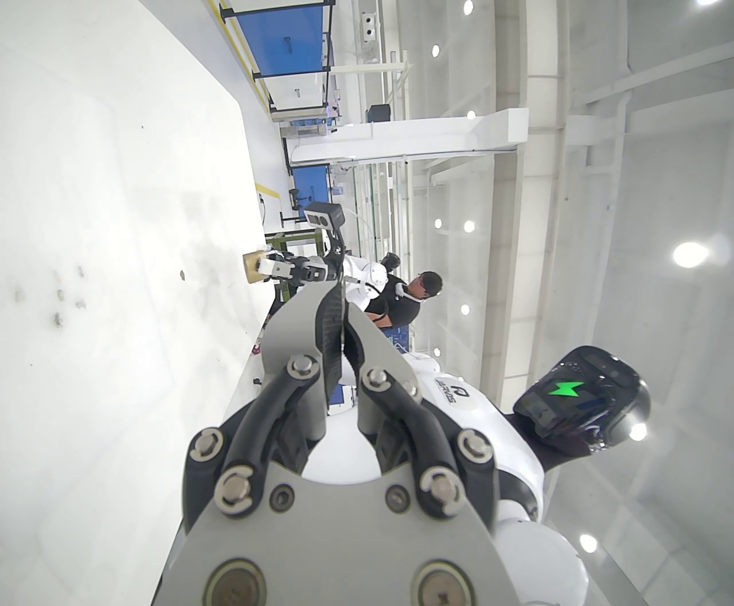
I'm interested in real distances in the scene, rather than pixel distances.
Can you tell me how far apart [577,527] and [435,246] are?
4891 mm

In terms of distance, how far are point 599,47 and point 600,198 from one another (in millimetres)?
1462

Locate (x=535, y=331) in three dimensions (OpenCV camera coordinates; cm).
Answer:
(262.3, 35.1, 373.8)

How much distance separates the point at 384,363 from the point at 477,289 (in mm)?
4963

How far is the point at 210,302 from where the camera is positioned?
0.457 m

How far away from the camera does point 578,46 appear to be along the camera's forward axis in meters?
2.525

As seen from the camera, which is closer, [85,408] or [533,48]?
[85,408]

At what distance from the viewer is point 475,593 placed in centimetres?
4.4

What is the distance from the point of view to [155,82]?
0.338 m

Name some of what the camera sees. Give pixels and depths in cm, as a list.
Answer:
- key (343, 313): 12.2 cm

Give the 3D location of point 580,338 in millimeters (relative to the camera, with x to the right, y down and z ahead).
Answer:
(2714, 368, 3083)

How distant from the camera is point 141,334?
0.279 meters

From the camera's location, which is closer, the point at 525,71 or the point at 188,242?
the point at 188,242

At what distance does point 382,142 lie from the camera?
3647 mm

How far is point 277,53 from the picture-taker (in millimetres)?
3427

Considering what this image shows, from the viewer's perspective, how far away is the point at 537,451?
51.0 cm

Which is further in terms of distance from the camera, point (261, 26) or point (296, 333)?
point (261, 26)

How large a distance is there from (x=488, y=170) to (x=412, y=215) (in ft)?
6.540
